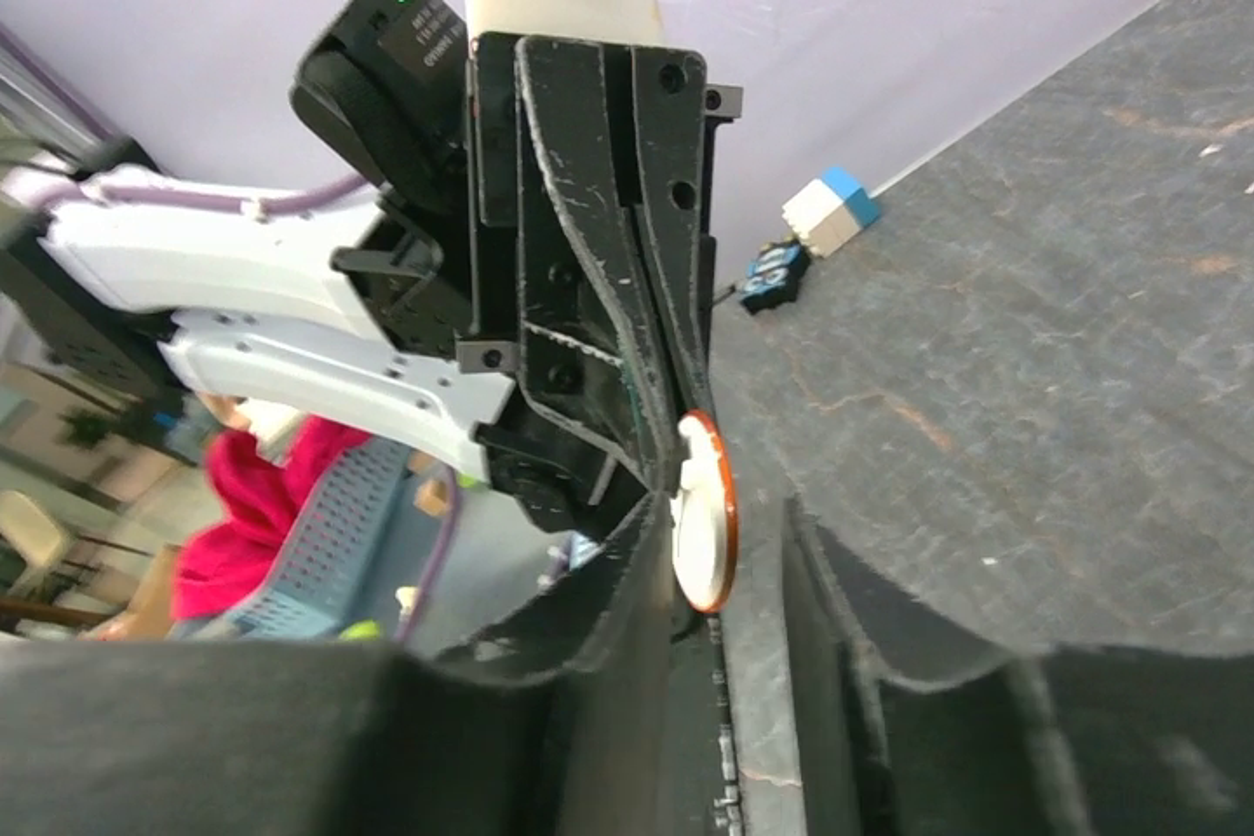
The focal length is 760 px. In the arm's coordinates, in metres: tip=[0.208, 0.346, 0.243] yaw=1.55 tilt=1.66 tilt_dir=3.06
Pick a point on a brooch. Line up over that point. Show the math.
Brooch: at (706, 516)
Where the gripper would land: (726, 505)
Error right in the picture ≈ -0.006 m
Error up in the picture ≈ 0.001 m
Picture right, in the arm's axes = (cos(yaw), sin(yaw)) = (cos(1.55), sin(1.55)) = (0.021, 1.000)
Picture up, in the arm's axes = (-sin(yaw), cos(yaw)) = (-1.000, 0.021)
Move = error right · picture right + error up · picture up = -0.006 · (0.021, 1.000) + 0.001 · (-1.000, 0.021) = (-0.001, -0.006) m
Goal = tip + move = (0.208, 0.346) + (-0.001, -0.006) = (0.207, 0.340) m
Distance to move = √((-0.001)² + (-0.006)²) = 0.006 m
Lined up before the move (within 0.02 m)? 0.006 < 0.02, so yes
